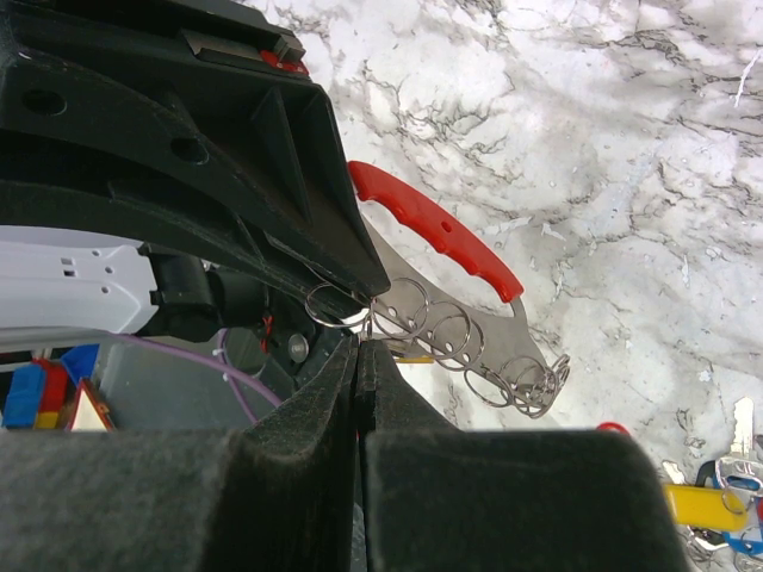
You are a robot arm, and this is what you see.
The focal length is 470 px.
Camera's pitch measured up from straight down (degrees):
39
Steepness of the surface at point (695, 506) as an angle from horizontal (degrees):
19
